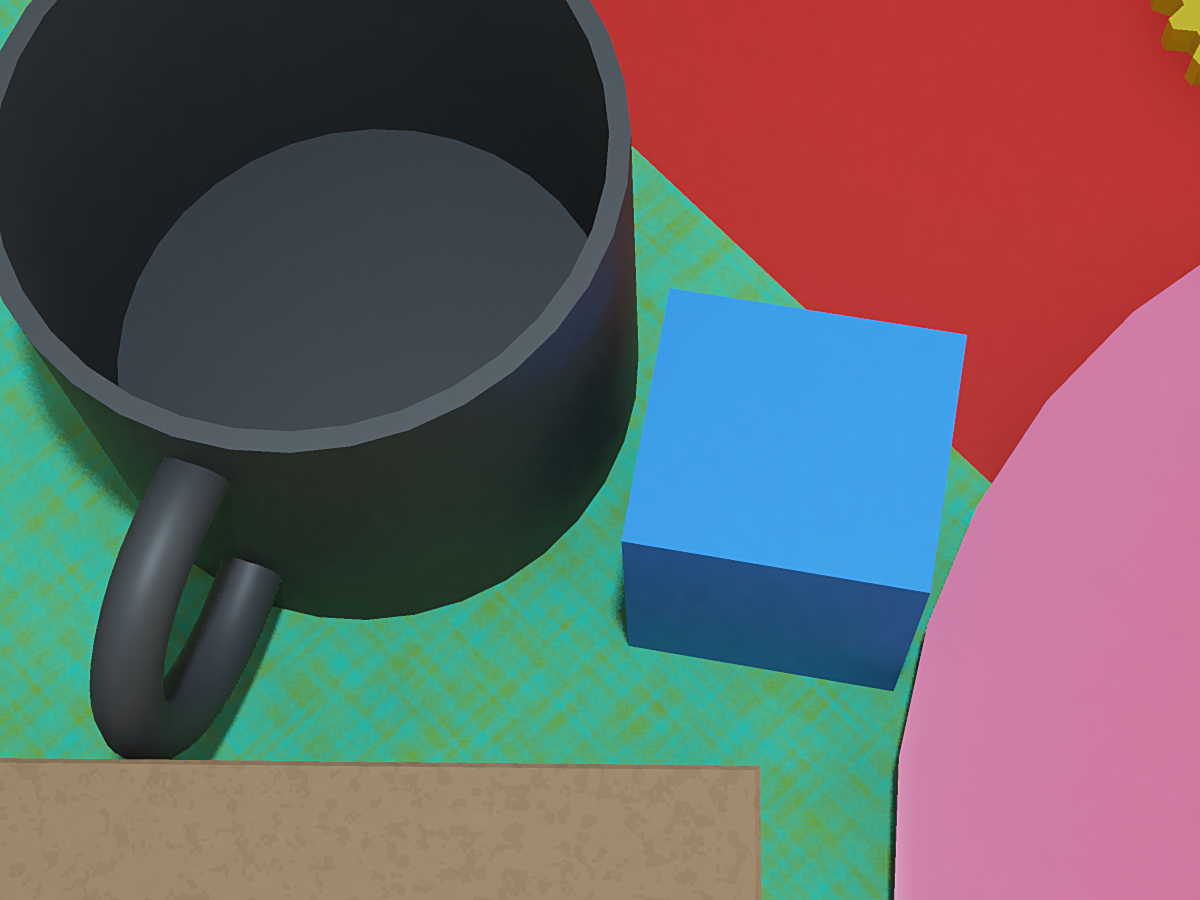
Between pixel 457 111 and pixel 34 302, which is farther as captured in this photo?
pixel 457 111

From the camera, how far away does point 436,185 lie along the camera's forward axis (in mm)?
391

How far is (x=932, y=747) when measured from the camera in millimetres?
342

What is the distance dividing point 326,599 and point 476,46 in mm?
91

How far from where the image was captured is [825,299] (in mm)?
388

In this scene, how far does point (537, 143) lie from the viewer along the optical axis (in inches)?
14.78

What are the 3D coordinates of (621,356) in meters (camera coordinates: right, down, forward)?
(0.003, -0.014, 0.345)

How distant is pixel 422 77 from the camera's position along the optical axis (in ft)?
1.23

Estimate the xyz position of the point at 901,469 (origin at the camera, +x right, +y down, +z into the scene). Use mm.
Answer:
(42, 3, 317)

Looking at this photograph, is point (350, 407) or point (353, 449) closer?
point (353, 449)

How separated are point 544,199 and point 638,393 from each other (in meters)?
0.04

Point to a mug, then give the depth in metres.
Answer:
[315, 298], 0.384 metres

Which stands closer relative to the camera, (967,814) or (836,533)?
(836,533)

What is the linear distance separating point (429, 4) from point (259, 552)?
0.09 meters

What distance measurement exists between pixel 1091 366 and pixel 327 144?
13.6cm

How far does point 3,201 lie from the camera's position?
314 millimetres

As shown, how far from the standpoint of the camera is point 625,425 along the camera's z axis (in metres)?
0.37

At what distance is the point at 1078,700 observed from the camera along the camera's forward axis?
0.35 m
